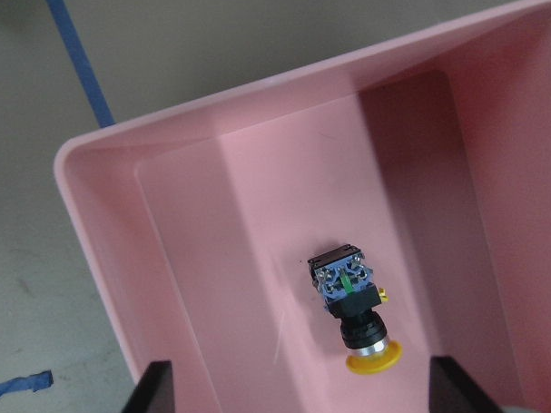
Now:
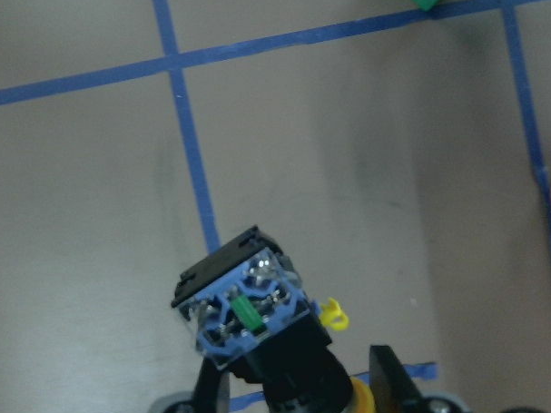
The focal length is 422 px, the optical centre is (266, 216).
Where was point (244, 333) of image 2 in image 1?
moved
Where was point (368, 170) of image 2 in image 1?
out of view
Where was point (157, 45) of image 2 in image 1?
out of view
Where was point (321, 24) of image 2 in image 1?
out of view
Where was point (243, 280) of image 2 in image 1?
moved
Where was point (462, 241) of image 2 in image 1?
[51, 246]
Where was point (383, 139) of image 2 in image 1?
out of view
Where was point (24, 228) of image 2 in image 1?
out of view
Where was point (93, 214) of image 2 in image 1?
out of view
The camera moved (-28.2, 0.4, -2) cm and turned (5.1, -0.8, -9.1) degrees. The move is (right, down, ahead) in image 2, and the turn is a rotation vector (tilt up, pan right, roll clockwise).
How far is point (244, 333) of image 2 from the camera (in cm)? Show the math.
Match in image 1: it moved, so can't triangulate
Depth by eye ≈ 12.1 cm
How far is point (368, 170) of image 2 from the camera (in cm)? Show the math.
Match in image 1: out of view, so can't triangulate
Depth by eye ≈ 29.4 cm
